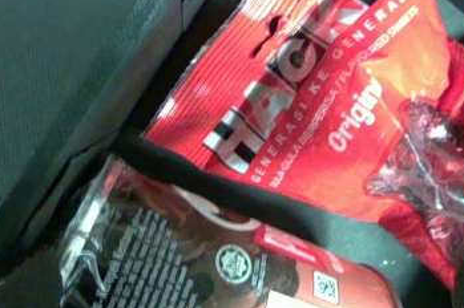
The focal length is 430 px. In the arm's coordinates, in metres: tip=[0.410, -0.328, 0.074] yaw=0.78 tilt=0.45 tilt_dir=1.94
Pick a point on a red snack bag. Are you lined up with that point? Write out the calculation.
Red snack bag: at (327, 51)
Going straight down, the gripper lands at: (232, 235)
Error right in the picture ~ 0.033 m
Error up in the picture ~ 0.053 m
Picture right, in the arm's axes = (cos(yaw), sin(yaw)) = (cos(0.78), sin(0.78)) = (0.711, 0.703)
Picture up, in the arm's axes = (-sin(yaw), cos(yaw)) = (-0.703, 0.711)
Move = error right * picture right + error up * picture up = 0.033 * (0.711, 0.703) + 0.053 * (-0.703, 0.711) = (-0.014, 0.061) m
Goal = tip + move = (0.410, -0.328) + (-0.014, 0.061) = (0.396, -0.267) m
Distance to move = sqrt((-0.014)**2 + 0.061**2) = 0.063 m
Lined up (within 0.02 m)? 0.063 >= 0.02, so no
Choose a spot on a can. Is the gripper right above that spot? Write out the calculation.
Can: at (192, 282)
Going straight down, the gripper lands at: (232, 235)
Error right in the picture ~ -0.011 m
Error up in the picture ~ -0.009 m
Picture right, in the arm's axes = (cos(yaw), sin(yaw)) = (cos(0.78), sin(0.78)) = (0.711, 0.703)
Picture up, in the arm's axes = (-sin(yaw), cos(yaw)) = (-0.703, 0.711)
Move = error right * picture right + error up * picture up = -0.011 * (0.711, 0.703) + (-0.009) * (-0.703, 0.711) = (-0.001, -0.014) m
Goal = tip + move = (0.410, -0.328) + (-0.001, -0.014) = (0.409, -0.342) m
Distance to move = sqrt((-0.001)**2 + (-0.014)**2) = 0.014 m
Lined up (within 0.02 m)? 0.014 < 0.02, so yes
